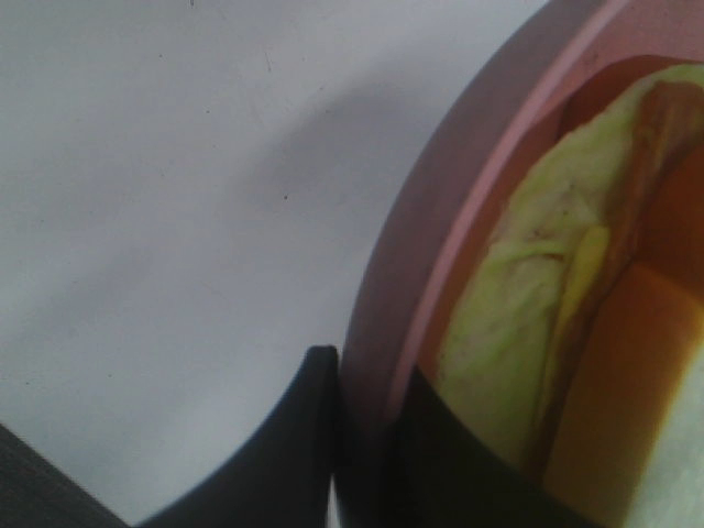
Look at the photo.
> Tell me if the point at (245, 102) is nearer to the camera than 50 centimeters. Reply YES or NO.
YES
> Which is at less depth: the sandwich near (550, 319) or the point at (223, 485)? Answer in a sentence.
Between the sandwich near (550, 319) and the point at (223, 485), the one closer to the camera is the point at (223, 485).
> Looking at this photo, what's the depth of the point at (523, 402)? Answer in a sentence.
The distance between the camera and the point at (523, 402) comes out to 11.5 centimeters.
